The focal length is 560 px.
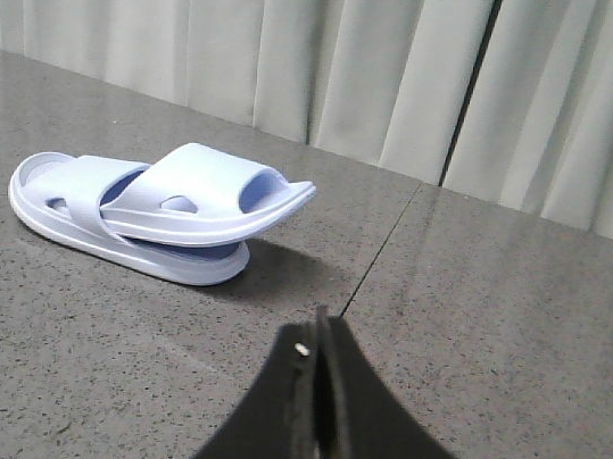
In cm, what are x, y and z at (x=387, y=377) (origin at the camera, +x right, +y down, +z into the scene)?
(5.8, 10.6, 40.6)

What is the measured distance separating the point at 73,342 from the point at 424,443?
35.5cm

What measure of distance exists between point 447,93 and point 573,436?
1.464 feet

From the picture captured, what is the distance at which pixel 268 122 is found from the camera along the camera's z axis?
0.81m

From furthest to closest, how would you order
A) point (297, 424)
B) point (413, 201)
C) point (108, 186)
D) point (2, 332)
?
point (413, 201), point (108, 186), point (2, 332), point (297, 424)

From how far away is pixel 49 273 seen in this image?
0.44m

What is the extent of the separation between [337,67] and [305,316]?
0.41m

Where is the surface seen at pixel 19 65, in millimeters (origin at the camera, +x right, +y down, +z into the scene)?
(-459, -263, 894)

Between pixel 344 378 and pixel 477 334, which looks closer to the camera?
pixel 344 378

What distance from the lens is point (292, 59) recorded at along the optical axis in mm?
758

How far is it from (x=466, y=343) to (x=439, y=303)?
0.173 feet

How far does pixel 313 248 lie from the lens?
55.1 cm

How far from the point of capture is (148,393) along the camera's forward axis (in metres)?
0.35

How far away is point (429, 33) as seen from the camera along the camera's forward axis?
69.0 cm

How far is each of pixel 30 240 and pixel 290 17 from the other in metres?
0.44

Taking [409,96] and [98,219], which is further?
[409,96]

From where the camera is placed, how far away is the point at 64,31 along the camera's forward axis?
0.89m

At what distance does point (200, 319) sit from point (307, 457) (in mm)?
350

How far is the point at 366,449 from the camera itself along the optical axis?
0.07 m

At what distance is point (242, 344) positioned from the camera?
1.336ft

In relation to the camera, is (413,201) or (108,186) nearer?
(108,186)

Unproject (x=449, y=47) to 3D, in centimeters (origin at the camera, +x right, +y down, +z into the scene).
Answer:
(17.6, -22.4, 68.5)

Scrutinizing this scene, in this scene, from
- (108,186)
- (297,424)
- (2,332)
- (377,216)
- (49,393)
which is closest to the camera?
(297,424)
